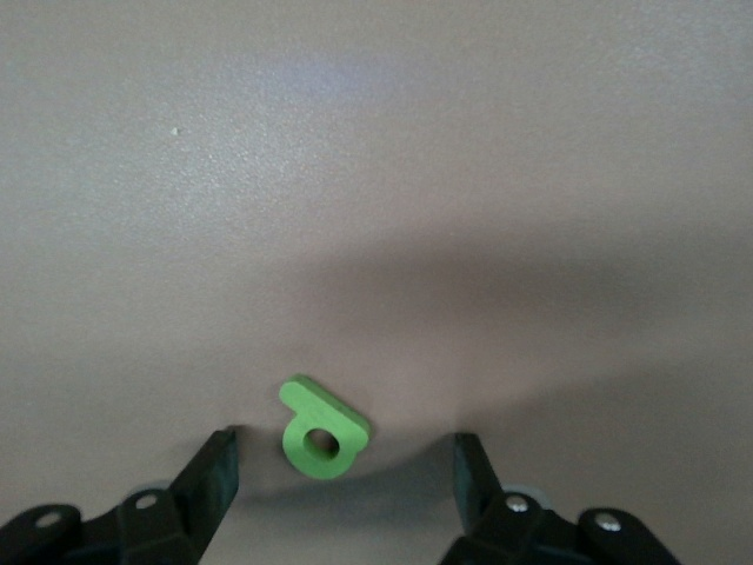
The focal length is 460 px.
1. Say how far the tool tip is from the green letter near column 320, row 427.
Around 2.1 centimeters.
